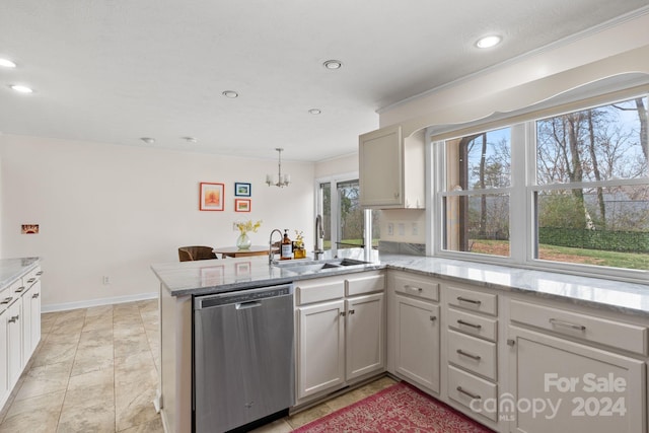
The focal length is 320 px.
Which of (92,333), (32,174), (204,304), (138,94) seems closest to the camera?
(204,304)

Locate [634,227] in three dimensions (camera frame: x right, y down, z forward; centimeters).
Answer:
(184, 7, 193)

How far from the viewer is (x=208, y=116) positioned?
351cm

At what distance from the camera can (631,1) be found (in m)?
1.67

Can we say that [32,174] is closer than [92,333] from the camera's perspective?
No

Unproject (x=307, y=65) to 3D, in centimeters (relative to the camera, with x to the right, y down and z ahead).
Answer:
(-12, -110, 237)

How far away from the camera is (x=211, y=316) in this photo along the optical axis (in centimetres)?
173

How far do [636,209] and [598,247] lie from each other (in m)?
0.30

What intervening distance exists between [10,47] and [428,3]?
8.43ft

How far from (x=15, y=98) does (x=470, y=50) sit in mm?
3883

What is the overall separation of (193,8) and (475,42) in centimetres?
168

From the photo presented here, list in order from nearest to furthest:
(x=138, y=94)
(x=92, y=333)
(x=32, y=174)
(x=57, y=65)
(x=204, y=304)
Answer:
(x=204, y=304) < (x=57, y=65) < (x=138, y=94) < (x=92, y=333) < (x=32, y=174)

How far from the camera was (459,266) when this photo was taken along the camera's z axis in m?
2.47

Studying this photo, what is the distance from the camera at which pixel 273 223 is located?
20.5ft

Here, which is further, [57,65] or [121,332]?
[121,332]

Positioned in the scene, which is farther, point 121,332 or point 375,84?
point 121,332

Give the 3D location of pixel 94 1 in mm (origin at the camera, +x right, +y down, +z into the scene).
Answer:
(-1172, -1097, 1656)

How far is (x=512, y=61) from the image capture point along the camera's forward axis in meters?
2.27

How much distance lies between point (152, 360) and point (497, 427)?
2755 millimetres

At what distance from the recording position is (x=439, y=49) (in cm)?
215

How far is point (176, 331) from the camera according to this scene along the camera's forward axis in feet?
5.48

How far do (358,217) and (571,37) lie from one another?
13.2 feet

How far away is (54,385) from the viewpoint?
248 centimetres
